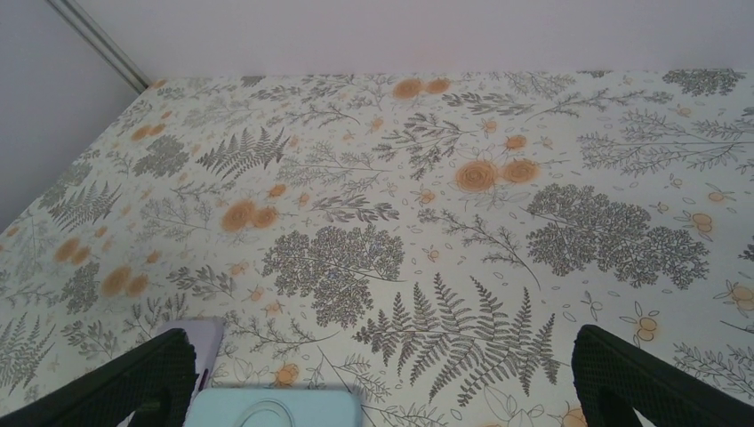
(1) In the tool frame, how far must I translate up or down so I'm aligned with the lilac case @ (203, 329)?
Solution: For the arm to point straight at the lilac case @ (203, 329), its up/down shift in the gripper frame is 18.2 centimeters down.
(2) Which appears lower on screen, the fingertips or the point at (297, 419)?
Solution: In the camera image, the point at (297, 419) appears lower than the fingertips.
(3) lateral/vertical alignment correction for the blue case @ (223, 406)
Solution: Adjust 13.3 centimeters to the left and 20.2 centimeters down.
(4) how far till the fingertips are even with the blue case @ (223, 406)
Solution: Estimated 13.9 centimeters.
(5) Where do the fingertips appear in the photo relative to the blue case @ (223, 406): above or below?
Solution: In the photo, the fingertips are above the blue case @ (223, 406).
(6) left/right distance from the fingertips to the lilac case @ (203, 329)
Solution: I'd say 17.6 centimeters to the left.
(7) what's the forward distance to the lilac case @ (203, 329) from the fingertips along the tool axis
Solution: Approximately 20.6 centimeters.
